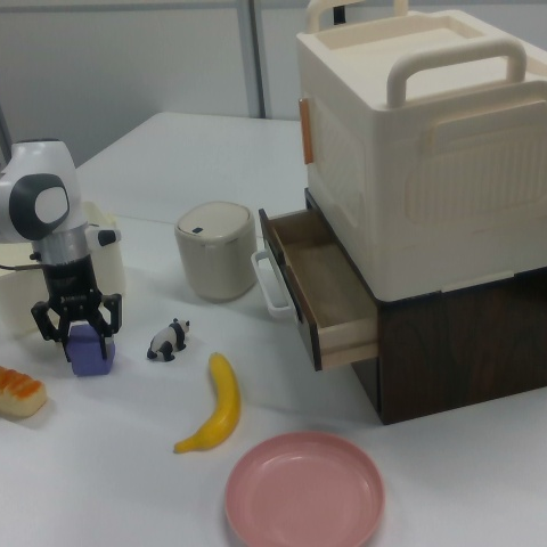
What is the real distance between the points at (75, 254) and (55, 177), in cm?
12.2
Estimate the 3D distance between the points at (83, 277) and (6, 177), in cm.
20.0
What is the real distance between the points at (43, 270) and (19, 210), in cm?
16.4
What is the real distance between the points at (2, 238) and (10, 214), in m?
0.05
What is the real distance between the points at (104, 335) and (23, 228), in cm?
24.8
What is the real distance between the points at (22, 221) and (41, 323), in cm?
23.6
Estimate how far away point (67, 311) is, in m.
1.07
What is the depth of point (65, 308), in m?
1.07
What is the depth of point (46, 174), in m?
0.95
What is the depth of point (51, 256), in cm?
101.5
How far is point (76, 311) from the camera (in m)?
1.08
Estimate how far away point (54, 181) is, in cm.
95.2
